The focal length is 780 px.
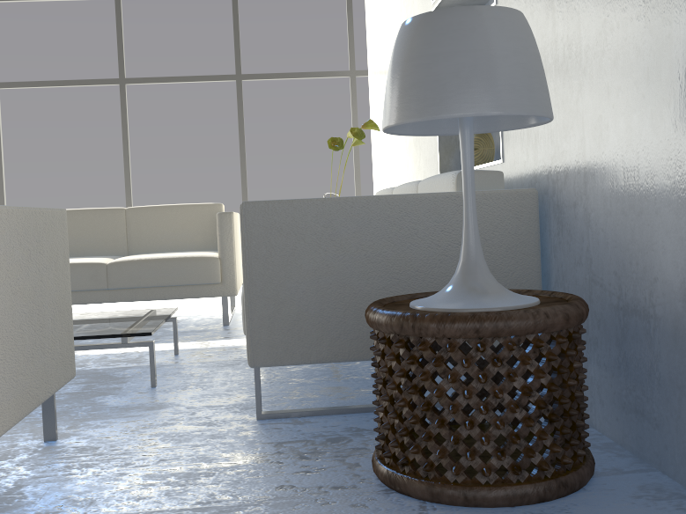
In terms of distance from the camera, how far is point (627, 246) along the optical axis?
166cm

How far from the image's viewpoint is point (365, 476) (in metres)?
1.63

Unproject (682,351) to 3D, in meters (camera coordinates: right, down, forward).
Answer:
(0.63, 0.18, 1.46)

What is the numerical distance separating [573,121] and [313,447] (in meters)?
1.00

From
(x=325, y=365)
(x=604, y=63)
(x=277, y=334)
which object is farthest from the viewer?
(x=325, y=365)

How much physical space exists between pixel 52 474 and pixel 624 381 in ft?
4.17

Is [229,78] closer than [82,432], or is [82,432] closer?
[82,432]

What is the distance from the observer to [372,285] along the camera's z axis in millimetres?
2075

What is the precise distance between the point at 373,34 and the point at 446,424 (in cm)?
416

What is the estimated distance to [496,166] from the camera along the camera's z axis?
258 cm

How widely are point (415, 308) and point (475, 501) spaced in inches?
15.1

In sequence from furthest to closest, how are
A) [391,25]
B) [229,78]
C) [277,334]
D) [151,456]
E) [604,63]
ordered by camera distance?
[229,78]
[391,25]
[277,334]
[151,456]
[604,63]

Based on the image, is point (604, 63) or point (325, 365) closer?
point (604, 63)

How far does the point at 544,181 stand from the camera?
213cm

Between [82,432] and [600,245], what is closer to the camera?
[600,245]

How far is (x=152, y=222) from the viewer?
457 cm

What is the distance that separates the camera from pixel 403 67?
1.51m

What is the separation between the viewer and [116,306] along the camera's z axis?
17.3 feet

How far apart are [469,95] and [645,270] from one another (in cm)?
52

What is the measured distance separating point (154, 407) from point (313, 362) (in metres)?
0.56

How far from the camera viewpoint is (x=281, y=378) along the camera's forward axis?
104 inches

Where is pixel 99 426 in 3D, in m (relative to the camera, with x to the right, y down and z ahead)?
(-0.66, 0.46, 2.13)

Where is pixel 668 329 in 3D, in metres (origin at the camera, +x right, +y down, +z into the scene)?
(0.62, 0.14, 1.51)
